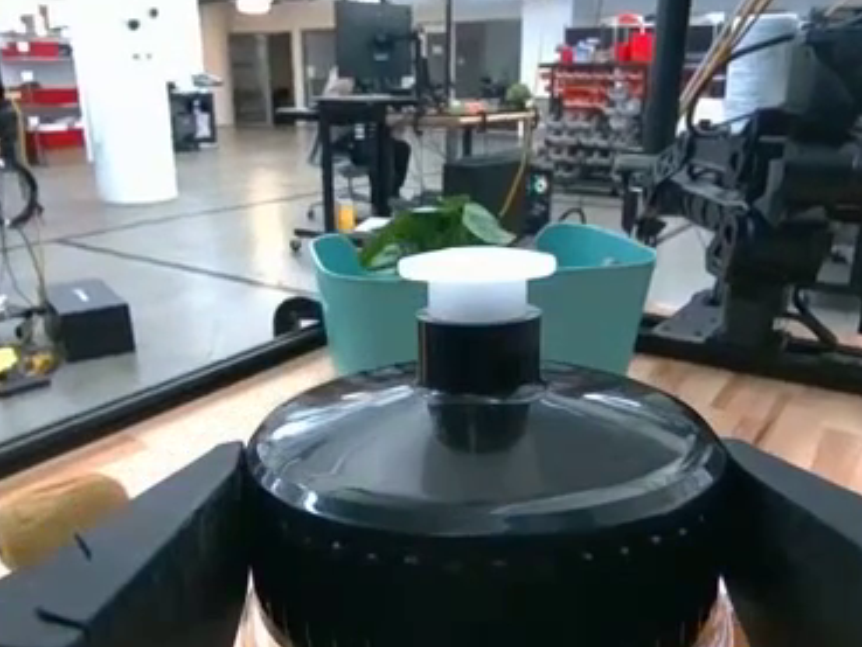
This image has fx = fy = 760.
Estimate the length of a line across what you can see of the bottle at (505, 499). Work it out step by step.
Actual span ≈ 5.5 cm
Endpoints: (248, 499), (715, 499)
Span in pixels = 715 − 248 = 467 px
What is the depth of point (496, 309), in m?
0.10
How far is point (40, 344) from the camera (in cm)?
349.5
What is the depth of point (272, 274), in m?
4.65
